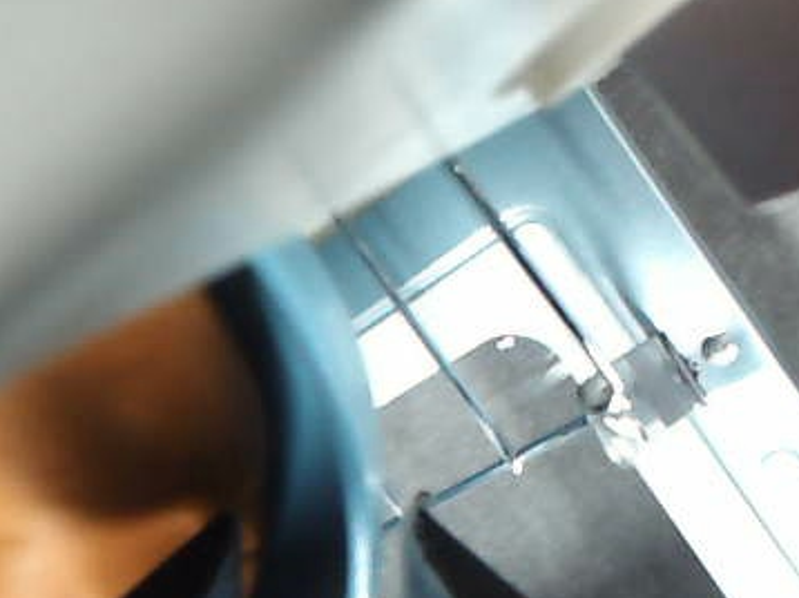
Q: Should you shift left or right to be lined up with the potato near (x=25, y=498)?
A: Left
